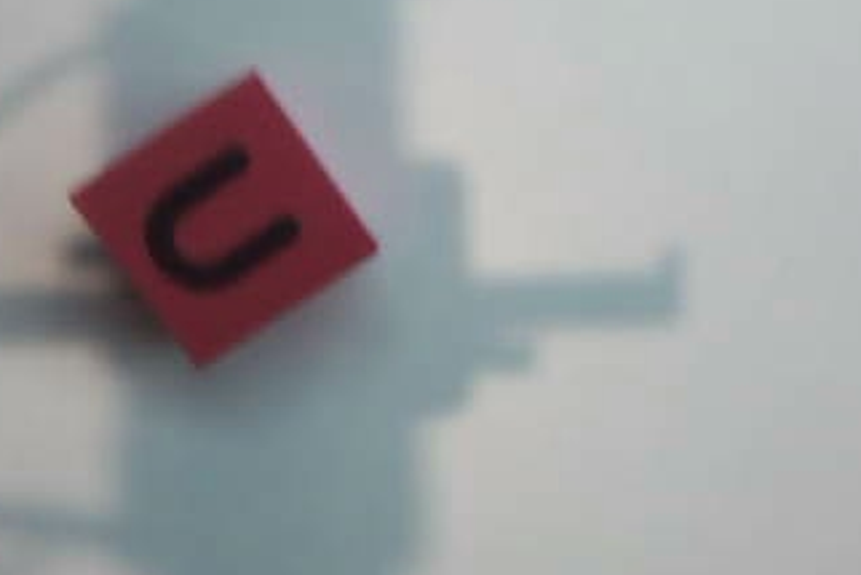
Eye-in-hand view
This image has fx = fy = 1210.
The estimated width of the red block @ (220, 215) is 0.049 m.
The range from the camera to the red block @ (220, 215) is 0.274 m.
